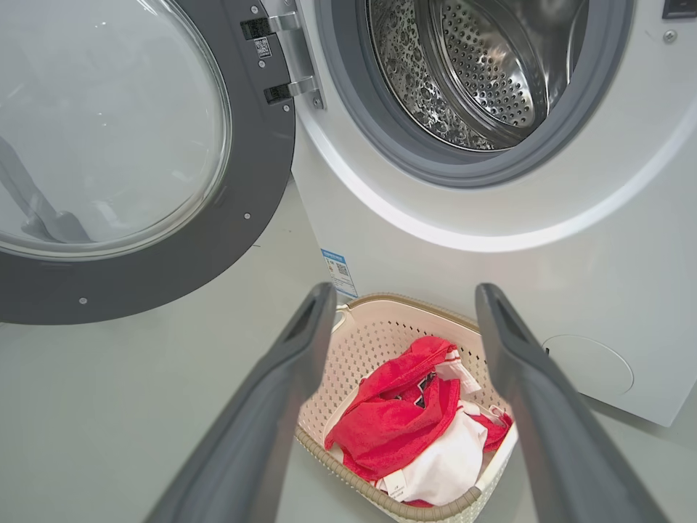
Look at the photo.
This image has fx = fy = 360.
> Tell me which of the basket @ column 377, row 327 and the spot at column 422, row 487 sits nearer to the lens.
the spot at column 422, row 487
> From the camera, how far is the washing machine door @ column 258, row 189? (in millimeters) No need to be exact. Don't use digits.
five hundred two millimetres
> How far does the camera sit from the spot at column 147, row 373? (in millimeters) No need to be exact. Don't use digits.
seven hundred eighty millimetres
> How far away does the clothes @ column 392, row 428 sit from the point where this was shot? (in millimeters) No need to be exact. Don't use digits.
four hundred nine millimetres
